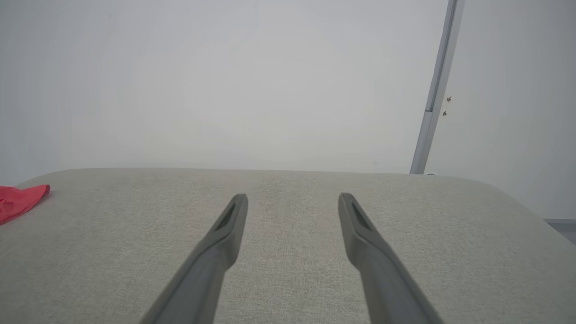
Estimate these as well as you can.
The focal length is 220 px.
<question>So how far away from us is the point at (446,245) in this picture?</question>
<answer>Depth: 26.8 centimetres.</answer>
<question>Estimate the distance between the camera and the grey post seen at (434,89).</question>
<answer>Its depth is about 56.2 centimetres.</answer>
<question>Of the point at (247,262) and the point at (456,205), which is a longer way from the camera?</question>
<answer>The point at (456,205) is further away.</answer>
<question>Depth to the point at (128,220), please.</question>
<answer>Somewhere near 32.5 centimetres.</answer>
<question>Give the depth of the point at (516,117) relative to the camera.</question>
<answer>It's 58.2 centimetres away.</answer>
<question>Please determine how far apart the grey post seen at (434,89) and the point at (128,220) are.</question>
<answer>Roughly 70.5 centimetres in a straight line.</answer>
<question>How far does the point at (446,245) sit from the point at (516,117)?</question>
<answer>Around 57.5 centimetres.</answer>
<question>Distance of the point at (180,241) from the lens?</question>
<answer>I'd say 28.3 centimetres.</answer>
